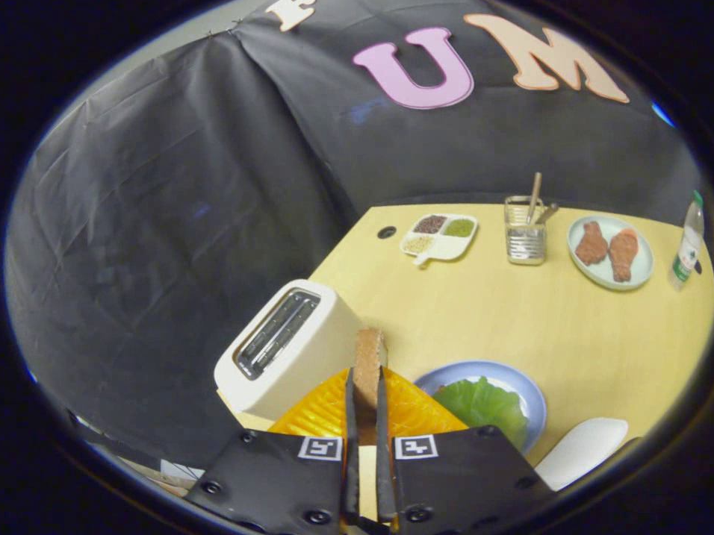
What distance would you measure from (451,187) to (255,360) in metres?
0.702

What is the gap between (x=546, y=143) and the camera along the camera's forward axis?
1.231ft

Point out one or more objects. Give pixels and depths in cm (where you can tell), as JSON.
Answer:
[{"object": "white toaster", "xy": [284, 348], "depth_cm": 24.6}, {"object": "bottle", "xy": [688, 245]}, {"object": "pale wooden counter", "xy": [558, 333], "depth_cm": 25.4}, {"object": "white tray", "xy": [579, 449]}, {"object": "leafy greens", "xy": [485, 401], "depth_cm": 22.7}, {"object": "blue plate", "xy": [534, 397], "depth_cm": 19.9}]

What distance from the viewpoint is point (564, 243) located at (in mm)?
358

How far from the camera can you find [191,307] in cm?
64.5

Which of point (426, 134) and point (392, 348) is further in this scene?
point (426, 134)

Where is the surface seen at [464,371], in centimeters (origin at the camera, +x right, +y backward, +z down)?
(14.1, -27.6, 15.8)

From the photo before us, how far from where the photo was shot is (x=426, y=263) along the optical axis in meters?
0.496

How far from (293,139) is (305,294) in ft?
2.405

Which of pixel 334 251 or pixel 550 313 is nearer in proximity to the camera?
pixel 550 313

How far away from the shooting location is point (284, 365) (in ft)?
0.766

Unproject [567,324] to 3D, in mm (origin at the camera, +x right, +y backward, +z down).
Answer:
(312, -254, 95)

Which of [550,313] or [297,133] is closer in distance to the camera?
[550,313]

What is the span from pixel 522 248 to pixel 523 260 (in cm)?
2.7

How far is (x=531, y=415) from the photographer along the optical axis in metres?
0.185

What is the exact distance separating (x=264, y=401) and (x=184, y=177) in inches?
29.66

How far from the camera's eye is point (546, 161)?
1.360ft

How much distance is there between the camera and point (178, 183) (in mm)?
568
